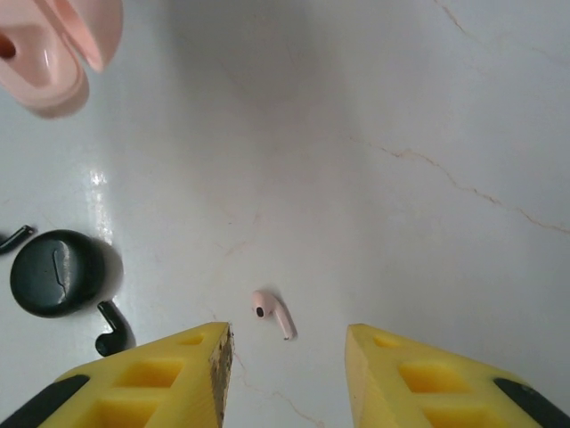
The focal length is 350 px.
Query: Can you tell if the black case at pixel x=56, y=272 is more than 30 cm away from the camera? (yes/no)
Result: no
Query: How far into the scene is the pink earbud at pixel x=268, y=302, counting from the camera, in cm?
Result: 20.0 cm
Query: distance point x=324, y=374 and point x=171, y=40
Report lengths in cm.
Result: 24.2 cm
Query: Identify the one closer to the camera: the counter at pixel x=401, y=134 or point x=306, y=407.
Result: point x=306, y=407
Query: How far does point x=272, y=180 lie from the point of view of this shot, in cm?
Result: 22.0 cm
Query: Camera-wise, point x=171, y=40 or the black earbud at pixel x=115, y=327, which is closer?
Result: the black earbud at pixel x=115, y=327
Query: Tell me the distance from the viewpoint to point x=288, y=352. Report lengths in cm.
Result: 19.5 cm
